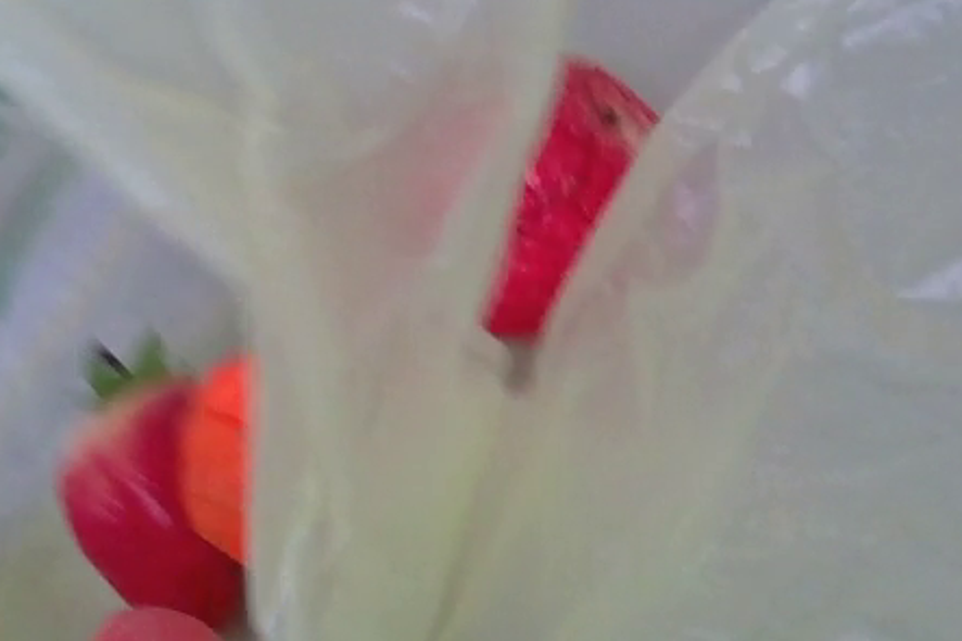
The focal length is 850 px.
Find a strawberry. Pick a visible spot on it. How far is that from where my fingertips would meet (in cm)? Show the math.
Where the fingertips would meet: pixel (378, 609), depth: about 9.5 cm
Strawberry: pixel (600, 122), depth: about 22.2 cm
Ahead = object depth - fingertip depth = 22.2 - 9.5 = 12.7 cm
Right of the fingertips: about 6.1 cm
Down from the fingertips: about -8.1 cm
Distance = sqrt(ahead^2 + right^2 + down^2) = sqrt(12.7^2 + 6.1^2 + (-8.1)^2) = 16.3 cm
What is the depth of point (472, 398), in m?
0.215
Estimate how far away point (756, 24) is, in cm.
23.1
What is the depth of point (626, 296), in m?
0.204
